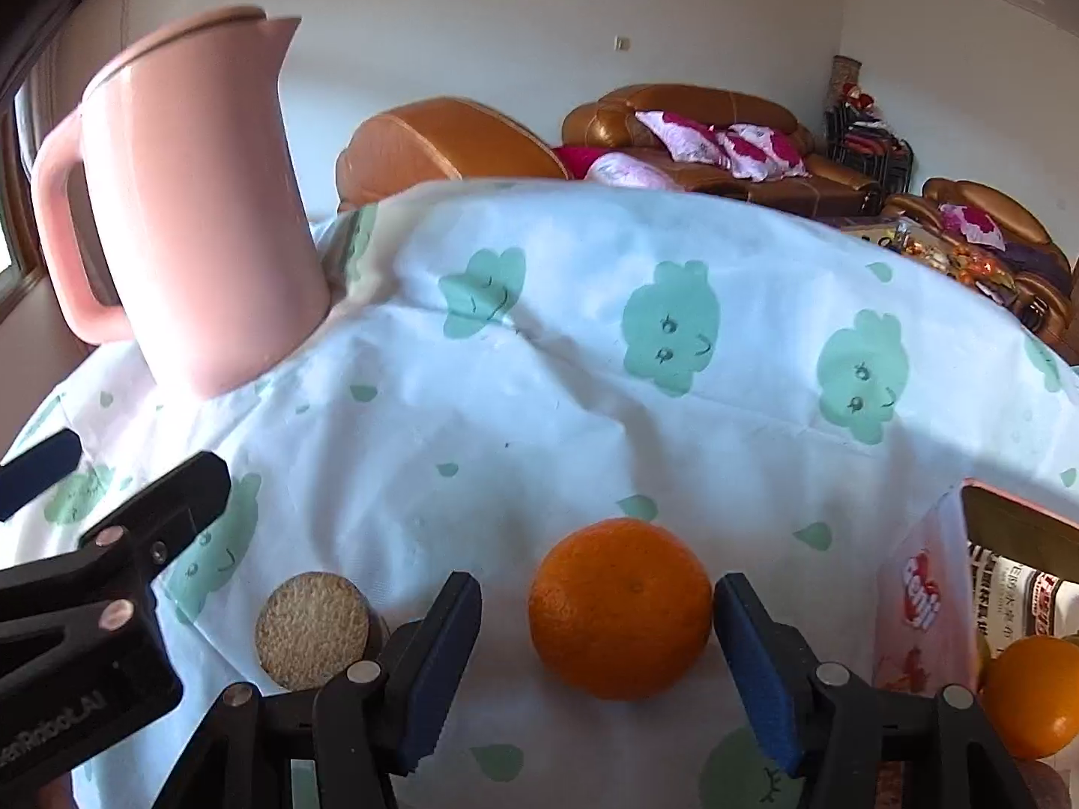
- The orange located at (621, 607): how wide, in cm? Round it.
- 4 centimetres
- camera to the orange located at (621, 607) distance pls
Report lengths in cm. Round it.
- 10 centimetres
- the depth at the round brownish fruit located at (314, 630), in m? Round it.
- 0.09 metres
